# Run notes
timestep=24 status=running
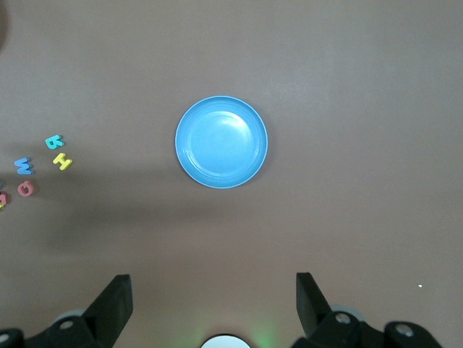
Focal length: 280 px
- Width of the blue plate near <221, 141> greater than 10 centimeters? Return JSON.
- {"estimate": true}
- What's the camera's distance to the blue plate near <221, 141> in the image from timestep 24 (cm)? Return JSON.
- {"estimate_cm": 61.4}
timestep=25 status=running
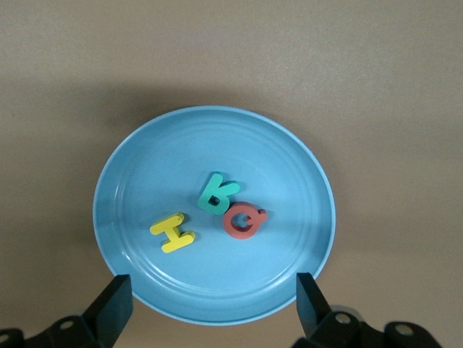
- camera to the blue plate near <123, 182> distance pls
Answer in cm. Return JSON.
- {"estimate_cm": 23.1}
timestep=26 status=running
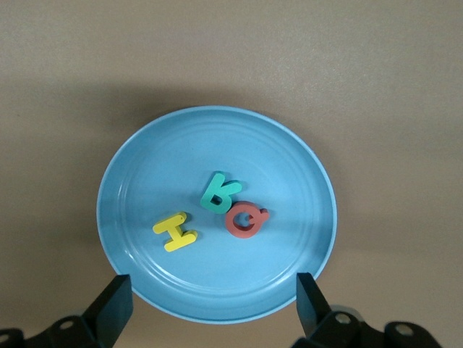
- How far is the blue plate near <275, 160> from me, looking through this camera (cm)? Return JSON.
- {"estimate_cm": 23.0}
